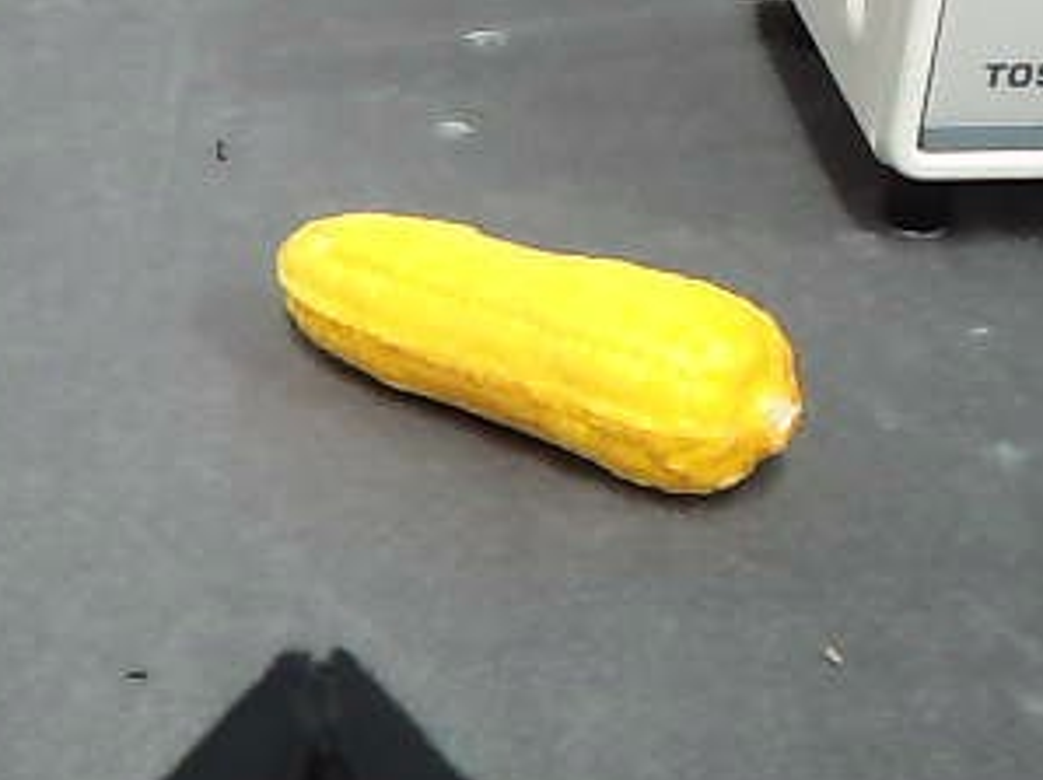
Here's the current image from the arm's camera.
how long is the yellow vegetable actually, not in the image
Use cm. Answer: 12.9
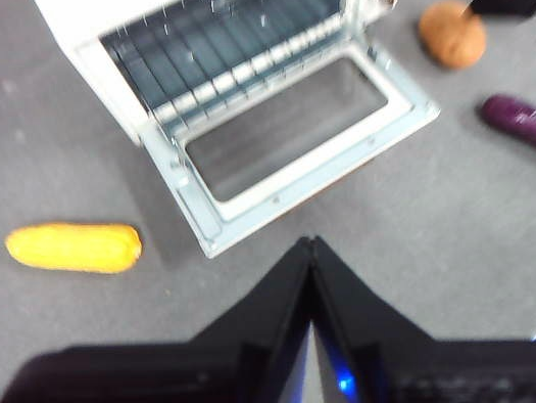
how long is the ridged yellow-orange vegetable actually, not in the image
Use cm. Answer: 13.7
